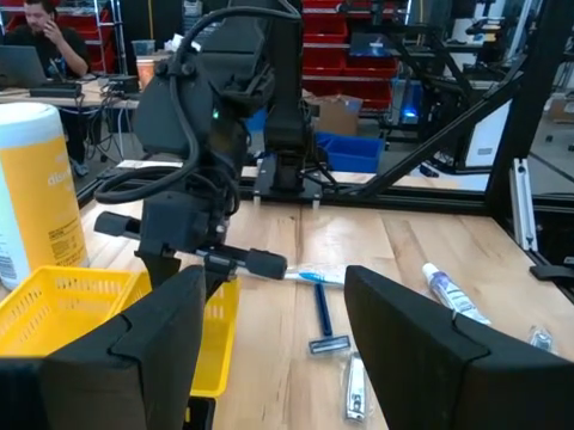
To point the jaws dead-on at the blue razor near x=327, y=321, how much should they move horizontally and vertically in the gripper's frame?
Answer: Move 0.081 meters right and 0.195 meters down.
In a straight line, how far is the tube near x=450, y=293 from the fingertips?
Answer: The tube near x=450, y=293 is 0.417 meters away.
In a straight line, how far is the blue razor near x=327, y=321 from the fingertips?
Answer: The blue razor near x=327, y=321 is 0.337 meters away.
